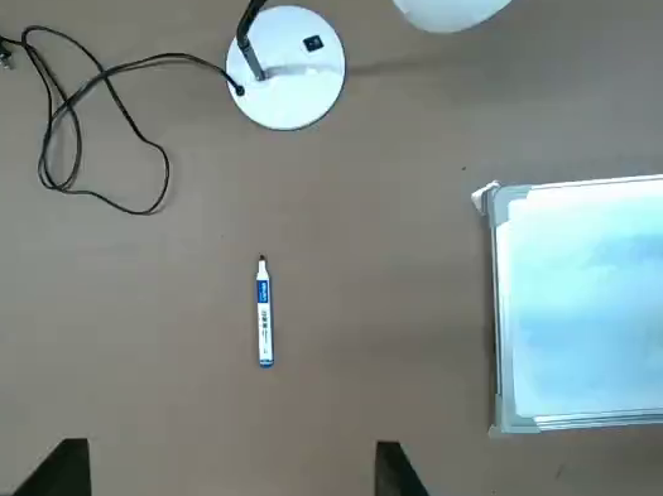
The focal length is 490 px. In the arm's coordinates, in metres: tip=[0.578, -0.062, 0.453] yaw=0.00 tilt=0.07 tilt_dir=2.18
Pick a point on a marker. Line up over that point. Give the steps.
Marker: at (263, 309)
Spot straight below the gripper: (275, 304)
Error right in the image ≈ -0.015 m
Error up in the image ≈ -0.006 m
Image right, in the arm's axes = (cos(yaw), sin(yaw)) = (cos(0.00), sin(0.00)) = (1.000, 0.000)
Image up, in the arm's axes = (-sin(yaw), cos(yaw)) = (0.000, 1.000)
Move = error right × image right + error up × image up = -0.015 × (1.000, 0.000) + (-0.006) × (0.000, 1.000) = (-0.015, -0.006) m
New position = tip + move = (0.578, -0.062) + (-0.015, -0.006) = (0.563, -0.068) m
Length of the move = √((-0.015)² + (-0.006)²) = 0.016 m
Lined up already (within 0.02 m)? 0.016 < 0.02, so yes
